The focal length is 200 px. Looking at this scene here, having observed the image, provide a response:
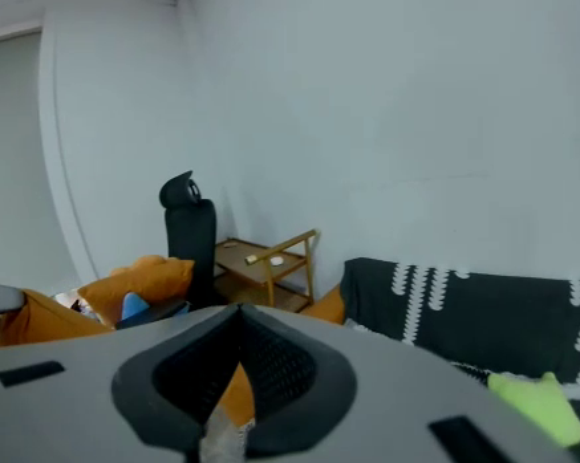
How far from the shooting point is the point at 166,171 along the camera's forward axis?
984 millimetres

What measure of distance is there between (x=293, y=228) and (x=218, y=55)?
1153 mm

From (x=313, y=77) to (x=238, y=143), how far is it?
1.873ft

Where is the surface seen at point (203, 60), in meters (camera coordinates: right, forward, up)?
(-0.527, 0.971, 1.152)

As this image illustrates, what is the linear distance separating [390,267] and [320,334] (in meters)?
0.727

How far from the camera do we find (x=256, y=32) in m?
0.700

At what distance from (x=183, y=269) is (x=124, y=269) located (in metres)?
0.227

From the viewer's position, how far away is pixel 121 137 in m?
0.772

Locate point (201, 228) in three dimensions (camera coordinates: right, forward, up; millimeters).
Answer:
(-364, 773, 5)

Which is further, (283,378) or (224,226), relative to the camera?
(224,226)

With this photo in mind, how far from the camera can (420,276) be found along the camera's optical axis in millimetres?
636

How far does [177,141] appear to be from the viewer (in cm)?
100.1

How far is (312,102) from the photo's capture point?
70.3 cm

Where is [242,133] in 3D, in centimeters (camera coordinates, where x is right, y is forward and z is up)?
(-24.9, 100.1, 54.3)

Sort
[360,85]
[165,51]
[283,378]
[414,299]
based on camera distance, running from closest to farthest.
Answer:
[283,378], [360,85], [414,299], [165,51]

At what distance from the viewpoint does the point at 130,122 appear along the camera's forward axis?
0.791 meters

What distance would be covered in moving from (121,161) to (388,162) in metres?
1.250

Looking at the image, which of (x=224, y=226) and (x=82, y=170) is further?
(x=224, y=226)

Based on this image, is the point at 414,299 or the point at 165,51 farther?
the point at 165,51

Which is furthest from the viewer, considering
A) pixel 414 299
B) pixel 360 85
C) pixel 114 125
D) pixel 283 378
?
pixel 114 125

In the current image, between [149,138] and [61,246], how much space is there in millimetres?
886

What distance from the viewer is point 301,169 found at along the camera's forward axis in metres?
0.852

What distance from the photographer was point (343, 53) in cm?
55.0
